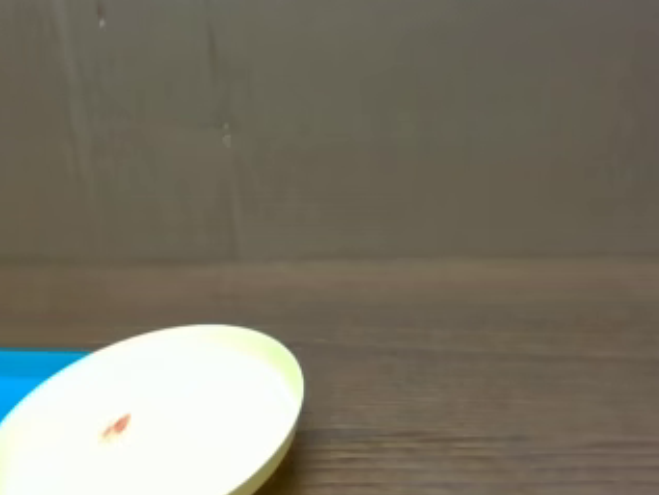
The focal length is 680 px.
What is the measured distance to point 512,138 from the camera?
57.7cm

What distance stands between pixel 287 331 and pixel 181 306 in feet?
0.348

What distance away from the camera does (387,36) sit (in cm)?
55.9

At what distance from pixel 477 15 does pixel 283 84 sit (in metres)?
0.162

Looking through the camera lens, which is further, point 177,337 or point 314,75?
point 314,75

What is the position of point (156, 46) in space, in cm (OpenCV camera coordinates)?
(-15.0, -17.3, 58.1)

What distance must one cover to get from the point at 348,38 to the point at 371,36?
0.018m

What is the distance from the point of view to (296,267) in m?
0.629

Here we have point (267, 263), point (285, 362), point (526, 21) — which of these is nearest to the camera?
point (285, 362)

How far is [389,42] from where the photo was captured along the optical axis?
0.560 metres

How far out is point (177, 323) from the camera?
1.764ft

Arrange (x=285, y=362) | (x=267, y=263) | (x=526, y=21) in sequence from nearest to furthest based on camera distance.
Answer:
(x=285, y=362)
(x=526, y=21)
(x=267, y=263)

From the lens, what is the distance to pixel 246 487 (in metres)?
0.310

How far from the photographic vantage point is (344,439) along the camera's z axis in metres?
0.394

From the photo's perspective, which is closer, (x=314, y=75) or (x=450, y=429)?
(x=450, y=429)

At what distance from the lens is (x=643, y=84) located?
21.67 inches

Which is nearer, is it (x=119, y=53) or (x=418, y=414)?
(x=418, y=414)

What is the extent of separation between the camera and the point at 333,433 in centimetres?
40.0

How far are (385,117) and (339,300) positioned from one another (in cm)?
15.9

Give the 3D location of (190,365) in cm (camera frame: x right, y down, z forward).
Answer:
(-9.1, 7.6, 42.8)

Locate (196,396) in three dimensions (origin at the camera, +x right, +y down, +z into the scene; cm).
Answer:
(-8.3, 9.2, 40.8)

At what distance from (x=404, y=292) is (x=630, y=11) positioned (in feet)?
0.879

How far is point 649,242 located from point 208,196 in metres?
0.383
